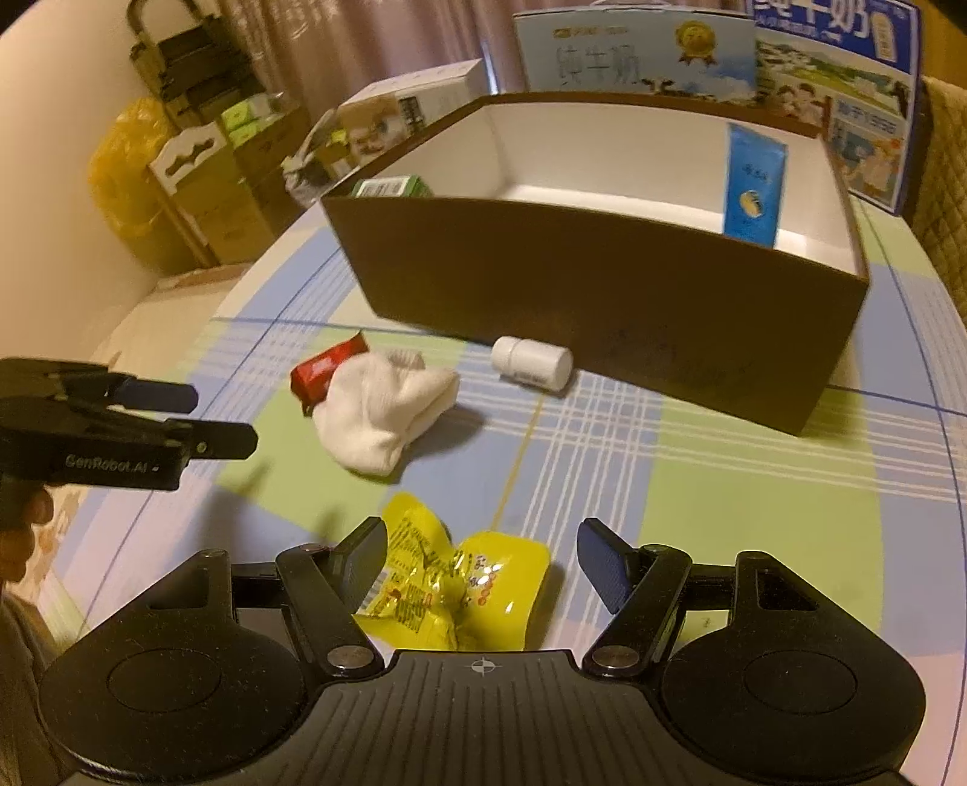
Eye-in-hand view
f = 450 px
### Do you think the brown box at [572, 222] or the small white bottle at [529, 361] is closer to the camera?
The brown box

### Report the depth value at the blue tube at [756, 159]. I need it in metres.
0.197 metres

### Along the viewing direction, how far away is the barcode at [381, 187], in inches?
10.9 inches

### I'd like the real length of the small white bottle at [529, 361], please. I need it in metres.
0.052 metres

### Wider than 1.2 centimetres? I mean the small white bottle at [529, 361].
Yep

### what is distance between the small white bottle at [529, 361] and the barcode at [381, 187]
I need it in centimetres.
15.8 centimetres

